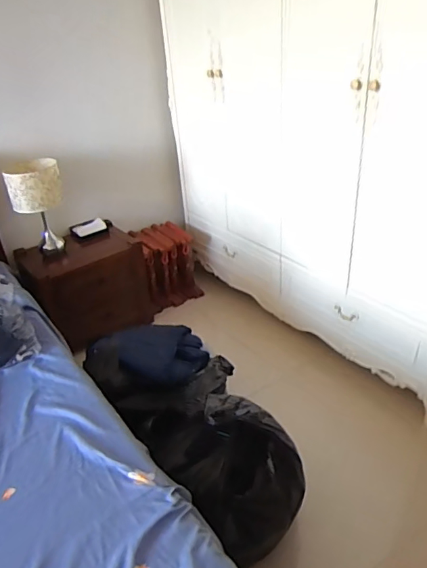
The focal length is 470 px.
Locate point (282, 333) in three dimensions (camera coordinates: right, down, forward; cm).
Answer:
(35.5, 26.2, 246.7)

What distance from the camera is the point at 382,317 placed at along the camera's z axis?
1.94 meters

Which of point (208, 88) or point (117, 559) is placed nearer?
point (117, 559)

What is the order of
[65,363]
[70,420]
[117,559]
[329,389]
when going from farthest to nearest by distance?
1. [329,389]
2. [65,363]
3. [70,420]
4. [117,559]

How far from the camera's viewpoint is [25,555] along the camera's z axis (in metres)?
0.94

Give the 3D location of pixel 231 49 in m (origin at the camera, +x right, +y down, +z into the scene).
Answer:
(0.071, -0.976, 2.079)

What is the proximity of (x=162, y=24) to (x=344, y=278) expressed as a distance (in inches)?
61.77

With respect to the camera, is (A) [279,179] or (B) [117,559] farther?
(A) [279,179]

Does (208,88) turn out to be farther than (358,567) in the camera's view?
Yes

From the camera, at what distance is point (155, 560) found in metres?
0.91

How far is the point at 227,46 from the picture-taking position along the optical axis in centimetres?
208.9

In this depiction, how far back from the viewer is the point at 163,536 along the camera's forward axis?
0.95 m

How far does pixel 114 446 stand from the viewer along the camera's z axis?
47.94 inches

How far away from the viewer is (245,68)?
2057 mm

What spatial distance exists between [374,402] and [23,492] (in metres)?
1.45

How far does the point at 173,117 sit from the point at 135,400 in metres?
1.66

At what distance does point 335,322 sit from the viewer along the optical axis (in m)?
2.11

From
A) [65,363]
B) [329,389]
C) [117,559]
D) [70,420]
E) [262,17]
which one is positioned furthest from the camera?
[329,389]

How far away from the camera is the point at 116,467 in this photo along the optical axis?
112.5 cm

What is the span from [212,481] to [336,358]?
1135mm

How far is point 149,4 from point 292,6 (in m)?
0.97

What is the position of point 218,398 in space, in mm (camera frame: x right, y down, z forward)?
(15, 386, 1562)

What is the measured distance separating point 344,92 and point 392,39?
0.21 metres
